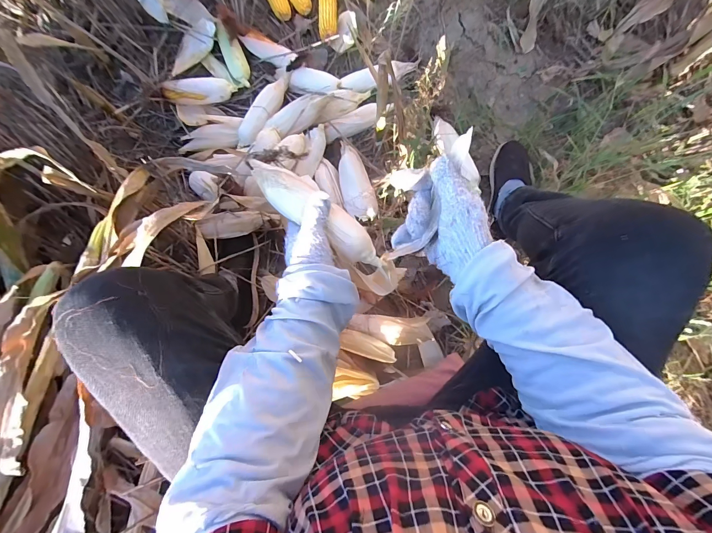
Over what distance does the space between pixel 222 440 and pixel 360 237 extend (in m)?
0.280

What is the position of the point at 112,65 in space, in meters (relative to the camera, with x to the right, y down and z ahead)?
(-0.665, -0.551, 0.885)

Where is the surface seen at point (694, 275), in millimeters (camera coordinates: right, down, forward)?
(333, 9, 318)

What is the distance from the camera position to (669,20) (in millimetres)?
895

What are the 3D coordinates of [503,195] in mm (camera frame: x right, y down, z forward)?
(326, -157, 713)

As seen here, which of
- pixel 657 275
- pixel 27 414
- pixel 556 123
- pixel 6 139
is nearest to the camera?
pixel 657 275

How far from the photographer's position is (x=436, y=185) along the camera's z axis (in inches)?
14.68

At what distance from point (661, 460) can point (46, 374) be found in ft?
2.406

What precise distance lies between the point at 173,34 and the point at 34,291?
0.755 m

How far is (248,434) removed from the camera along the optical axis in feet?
0.973

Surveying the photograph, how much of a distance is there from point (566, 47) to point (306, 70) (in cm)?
69.1

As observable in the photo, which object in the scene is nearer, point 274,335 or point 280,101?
point 274,335

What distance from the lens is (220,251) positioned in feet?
2.590

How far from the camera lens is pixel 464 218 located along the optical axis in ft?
1.148

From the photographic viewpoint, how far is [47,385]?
1.592 feet

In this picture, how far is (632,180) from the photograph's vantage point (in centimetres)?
76.0

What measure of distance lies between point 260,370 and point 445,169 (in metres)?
0.298

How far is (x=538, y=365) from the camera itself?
1.043 ft

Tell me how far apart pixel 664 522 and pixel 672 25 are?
127.9 centimetres

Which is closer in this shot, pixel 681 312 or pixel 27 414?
pixel 681 312

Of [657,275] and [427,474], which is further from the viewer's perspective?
[657,275]

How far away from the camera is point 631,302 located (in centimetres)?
32.5

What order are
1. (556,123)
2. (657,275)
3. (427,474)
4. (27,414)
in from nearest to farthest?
(427,474) < (657,275) < (27,414) < (556,123)
